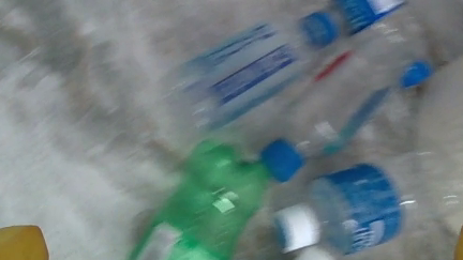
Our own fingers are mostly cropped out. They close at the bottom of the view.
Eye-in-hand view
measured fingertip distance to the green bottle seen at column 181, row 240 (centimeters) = 18.4
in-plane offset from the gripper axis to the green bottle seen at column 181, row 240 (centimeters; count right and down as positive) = -4.1, 12.6
